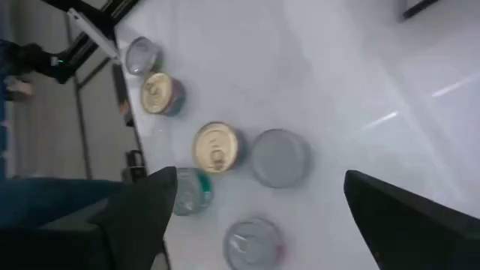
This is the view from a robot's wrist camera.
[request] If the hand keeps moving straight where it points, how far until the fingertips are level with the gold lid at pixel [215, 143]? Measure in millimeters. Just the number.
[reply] 274
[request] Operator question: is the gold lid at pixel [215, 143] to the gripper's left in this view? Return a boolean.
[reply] True
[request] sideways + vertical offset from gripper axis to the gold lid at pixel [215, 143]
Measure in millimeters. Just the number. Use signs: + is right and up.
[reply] (-52, -96)
